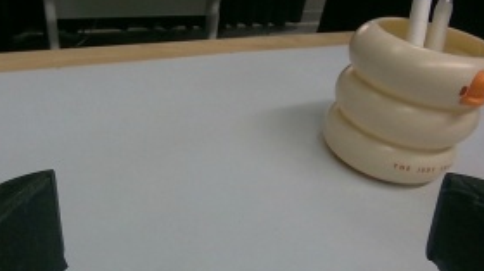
Input: To move the holder near <413, 90> farther from the frame's centre, would a right or left pan of the camera help?
[A] right
[B] left
Output: B
Input: Is the holder near <413, 90> neither right of the centre nor in the exact middle of the photo?
[A] no
[B] yes
Output: A
